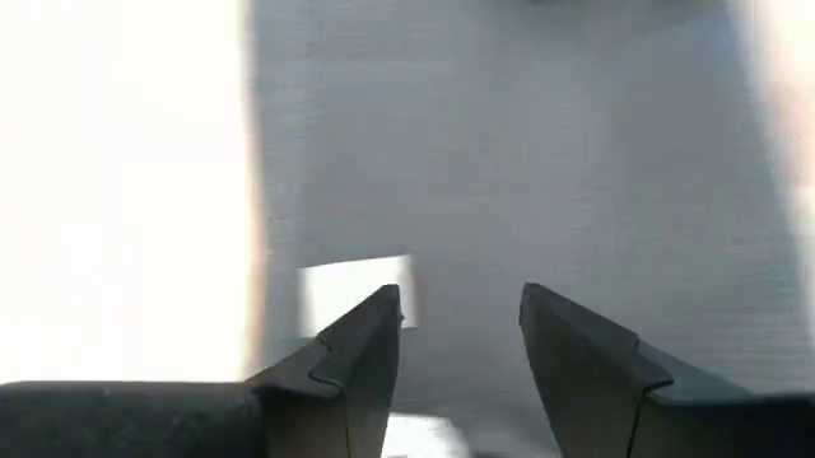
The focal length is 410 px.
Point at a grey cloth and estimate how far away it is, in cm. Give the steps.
Position in the image: (513, 139)
Edge pixels: (268, 230), (786, 222)
Size in the image = √((786 - 268)² + (230 - 222)²) = 518 px
True size ≈ 19.5 cm
Distance from the camera = focal length × true size / size in the image = 410 × 19.5 / 518 = 15.4 cm
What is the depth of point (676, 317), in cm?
14.1
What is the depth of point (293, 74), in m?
0.194
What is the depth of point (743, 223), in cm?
14.2
